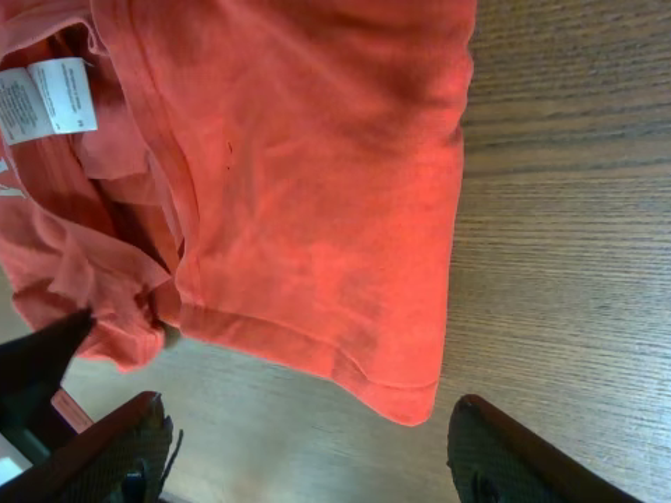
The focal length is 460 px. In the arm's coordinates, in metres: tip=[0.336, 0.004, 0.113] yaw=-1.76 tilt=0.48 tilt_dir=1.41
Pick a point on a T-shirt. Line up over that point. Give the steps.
T-shirt: pixel (238, 218)
Spot straight below the gripper: (422, 251)
Gap right in the picture ≈ -0.087 m
Gap up in the picture ≈ -0.005 m, ignoring height (the point only appears above the landing spot because of the viewpoint)
Picture right, in the arm's axes = (cos(yaw), sin(yaw)) = (cos(-1.76), sin(-1.76)) = (-0.188, -0.982)
Picture up, in the arm's axes = (-sin(yaw), cos(yaw)) = (0.982, -0.188)
Move = gap right · picture right + gap up · picture up = -0.087 · (-0.188, -0.982) + (-0.005) · (0.982, -0.188) = (0.011, 0.086) m
Goal = tip + move = (0.336, 0.004) + (0.011, 0.086) = (0.347, 0.090) m
Distance to move = √(0.011² + 0.086²) = 0.087 m
Already lined up (within 0.02 m)? 0.087 ≥ 0.02, so no
